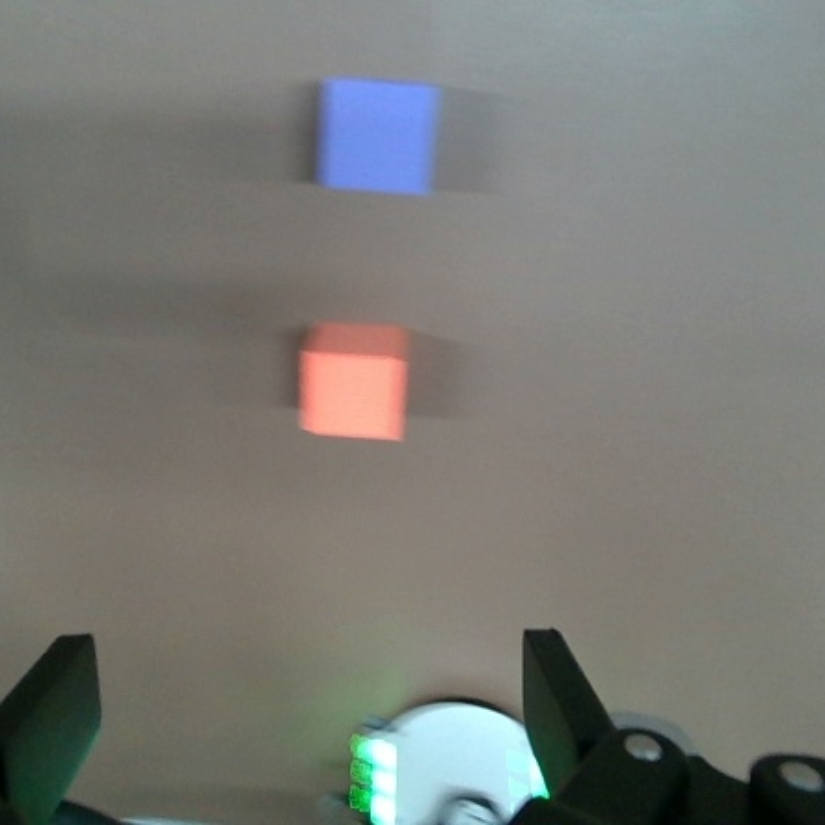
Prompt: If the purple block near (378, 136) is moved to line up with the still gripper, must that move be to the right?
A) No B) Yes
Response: A

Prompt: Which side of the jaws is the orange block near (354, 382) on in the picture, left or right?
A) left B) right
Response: B

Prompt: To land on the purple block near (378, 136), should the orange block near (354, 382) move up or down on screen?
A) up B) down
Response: A

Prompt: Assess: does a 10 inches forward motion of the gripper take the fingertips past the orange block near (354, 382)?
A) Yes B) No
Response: B

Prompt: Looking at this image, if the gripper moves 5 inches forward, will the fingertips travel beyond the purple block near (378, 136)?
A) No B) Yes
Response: A

